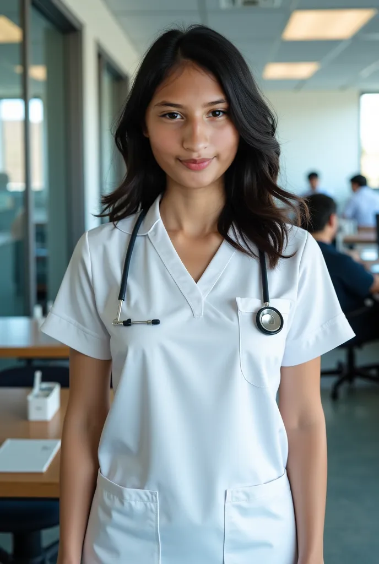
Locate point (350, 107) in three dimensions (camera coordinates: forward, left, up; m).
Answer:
(10.98, -2.83, 3.08)

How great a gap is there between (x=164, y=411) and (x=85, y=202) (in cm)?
419

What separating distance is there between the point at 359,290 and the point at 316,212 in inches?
19.3

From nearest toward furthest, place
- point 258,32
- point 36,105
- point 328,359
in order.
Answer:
point 36,105 → point 328,359 → point 258,32

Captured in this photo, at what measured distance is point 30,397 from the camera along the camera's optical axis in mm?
1640

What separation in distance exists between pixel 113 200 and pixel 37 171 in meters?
3.06

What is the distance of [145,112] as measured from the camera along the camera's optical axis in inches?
43.4

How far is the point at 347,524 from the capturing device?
2.45 m

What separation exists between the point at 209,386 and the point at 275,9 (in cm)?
508

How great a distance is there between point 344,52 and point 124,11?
3.13m

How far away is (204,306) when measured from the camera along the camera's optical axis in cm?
100

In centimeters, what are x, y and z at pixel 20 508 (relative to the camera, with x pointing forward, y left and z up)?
(169, 46, -61)

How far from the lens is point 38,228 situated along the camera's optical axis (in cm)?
420

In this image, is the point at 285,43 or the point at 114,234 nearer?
the point at 114,234

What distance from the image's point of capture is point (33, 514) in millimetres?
1660

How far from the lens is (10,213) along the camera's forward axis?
3592mm

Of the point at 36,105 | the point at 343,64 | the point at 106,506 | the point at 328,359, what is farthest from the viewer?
the point at 343,64

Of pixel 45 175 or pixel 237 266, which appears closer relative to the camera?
pixel 237 266

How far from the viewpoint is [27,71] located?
3.70m

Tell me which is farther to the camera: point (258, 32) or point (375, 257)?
point (258, 32)

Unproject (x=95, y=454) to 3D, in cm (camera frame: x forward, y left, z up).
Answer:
(109, 16, -30)

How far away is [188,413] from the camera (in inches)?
38.4

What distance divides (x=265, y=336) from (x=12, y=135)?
2.94 m
